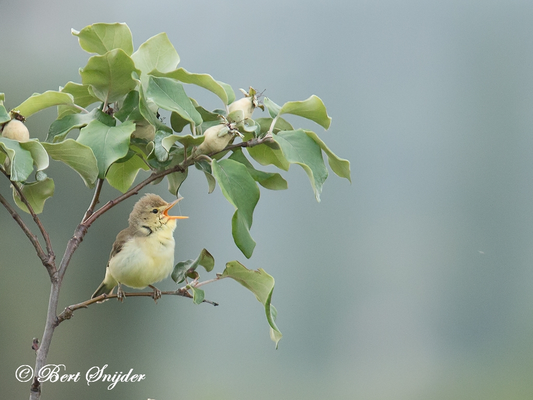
Prompt: Jaw opening for the bird in cm?
Response: approx. 5.3cm

Prompt: Actual length of the thin twig seen at (x=132, y=294), please. I need it in cm.
Response: approx. 11.7cm

Prompt: Out of the bird and the green leaf seen at (x=239, y=198), which is closer in?
Response: the green leaf

